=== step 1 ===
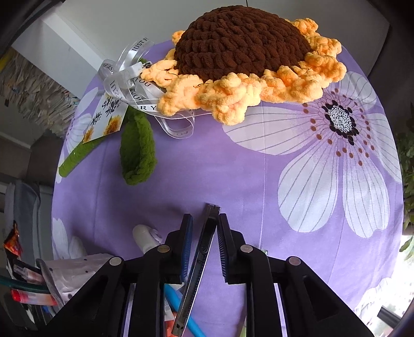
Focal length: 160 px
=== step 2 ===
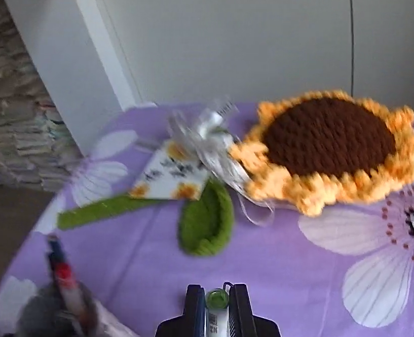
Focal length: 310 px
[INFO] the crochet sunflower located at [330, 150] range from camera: 26.5 centimeters.
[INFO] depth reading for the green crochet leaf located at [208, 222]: 30.6 centimeters.
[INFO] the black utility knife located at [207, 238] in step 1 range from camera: 12.5 centimeters.
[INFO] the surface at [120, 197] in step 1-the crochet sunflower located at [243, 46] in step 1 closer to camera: The crochet sunflower located at [243, 46] in step 1.
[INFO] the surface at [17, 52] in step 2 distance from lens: 82.3 centimeters.
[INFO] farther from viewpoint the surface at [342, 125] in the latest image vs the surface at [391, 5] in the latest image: The surface at [391, 5] in the latest image.
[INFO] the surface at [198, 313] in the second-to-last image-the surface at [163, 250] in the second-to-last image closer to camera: The surface at [163, 250] in the second-to-last image.
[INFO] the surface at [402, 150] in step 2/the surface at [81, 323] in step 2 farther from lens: The surface at [402, 150] in step 2.
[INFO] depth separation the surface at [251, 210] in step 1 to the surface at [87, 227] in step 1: 4.2 centimeters.
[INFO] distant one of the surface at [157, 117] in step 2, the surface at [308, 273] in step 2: The surface at [157, 117] in step 2.
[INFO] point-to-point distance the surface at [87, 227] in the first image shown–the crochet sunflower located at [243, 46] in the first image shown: 27.0 centimeters.
